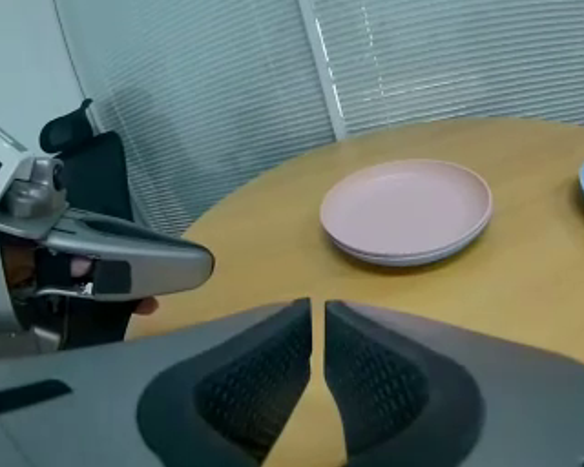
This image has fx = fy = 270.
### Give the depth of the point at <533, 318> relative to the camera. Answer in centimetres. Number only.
22.8

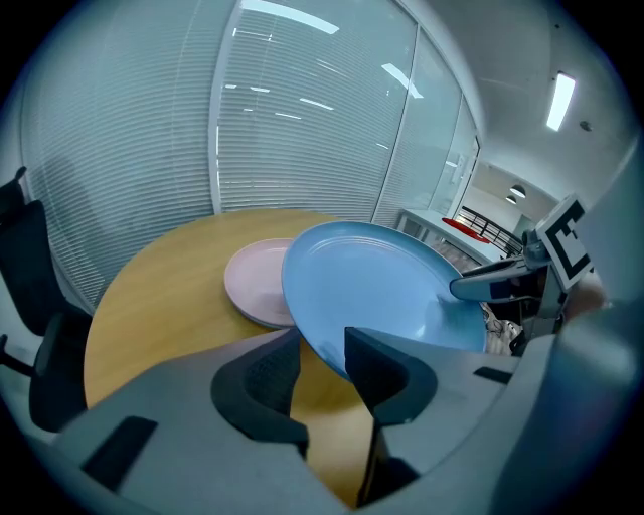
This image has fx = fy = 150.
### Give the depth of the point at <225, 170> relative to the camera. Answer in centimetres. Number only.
56.4

